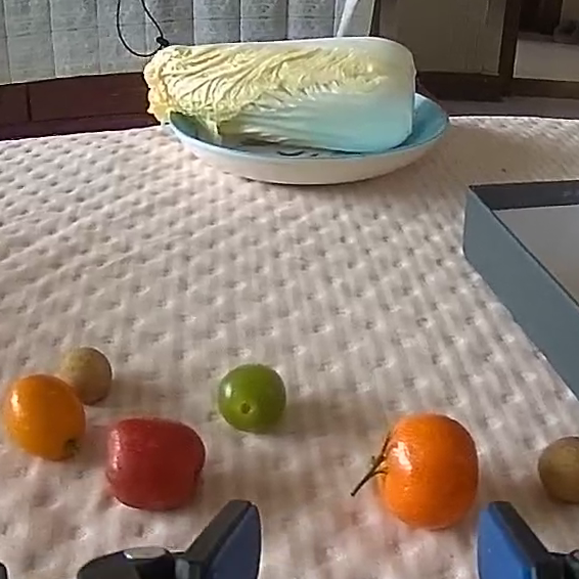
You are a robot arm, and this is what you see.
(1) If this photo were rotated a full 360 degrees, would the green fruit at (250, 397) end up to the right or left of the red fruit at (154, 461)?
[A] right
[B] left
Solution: [A] right
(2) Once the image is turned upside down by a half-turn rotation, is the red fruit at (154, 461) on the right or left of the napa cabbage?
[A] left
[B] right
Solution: [B] right
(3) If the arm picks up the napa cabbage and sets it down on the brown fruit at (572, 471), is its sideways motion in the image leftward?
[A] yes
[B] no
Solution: [B] no
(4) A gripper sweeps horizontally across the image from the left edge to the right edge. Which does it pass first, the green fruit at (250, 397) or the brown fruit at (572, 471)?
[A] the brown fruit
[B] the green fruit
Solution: [B] the green fruit
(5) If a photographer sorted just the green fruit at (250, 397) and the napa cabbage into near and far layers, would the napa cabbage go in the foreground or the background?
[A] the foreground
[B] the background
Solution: [B] the background
